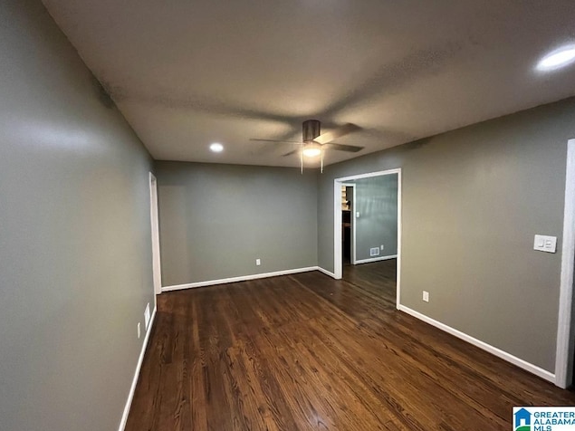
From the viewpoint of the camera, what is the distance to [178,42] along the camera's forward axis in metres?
1.15

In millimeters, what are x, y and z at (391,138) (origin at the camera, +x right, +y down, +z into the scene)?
(1279, -938, 2962)

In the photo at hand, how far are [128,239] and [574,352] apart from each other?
3939mm

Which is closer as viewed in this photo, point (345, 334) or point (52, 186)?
point (52, 186)

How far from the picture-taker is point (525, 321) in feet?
7.03

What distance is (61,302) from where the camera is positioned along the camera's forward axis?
968 mm

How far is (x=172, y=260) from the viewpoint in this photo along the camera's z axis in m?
4.23

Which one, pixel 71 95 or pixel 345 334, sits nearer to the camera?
pixel 71 95

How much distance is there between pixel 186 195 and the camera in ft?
14.0

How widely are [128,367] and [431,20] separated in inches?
112

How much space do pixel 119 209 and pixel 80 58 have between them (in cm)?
98

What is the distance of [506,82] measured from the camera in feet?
5.25

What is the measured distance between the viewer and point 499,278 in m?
2.32

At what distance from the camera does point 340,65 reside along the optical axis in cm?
136

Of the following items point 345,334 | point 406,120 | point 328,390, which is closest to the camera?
point 328,390

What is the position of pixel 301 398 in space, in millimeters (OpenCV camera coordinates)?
(112, 1417, 1865)

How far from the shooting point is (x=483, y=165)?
240 cm

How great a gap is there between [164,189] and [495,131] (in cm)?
450

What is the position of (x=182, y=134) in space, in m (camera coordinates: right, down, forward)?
(-1.14, -0.88, 2.63)

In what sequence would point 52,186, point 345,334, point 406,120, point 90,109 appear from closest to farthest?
point 52,186 → point 90,109 → point 406,120 → point 345,334

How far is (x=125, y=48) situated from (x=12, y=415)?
148 centimetres

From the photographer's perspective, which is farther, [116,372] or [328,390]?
[328,390]

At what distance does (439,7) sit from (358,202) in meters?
4.98
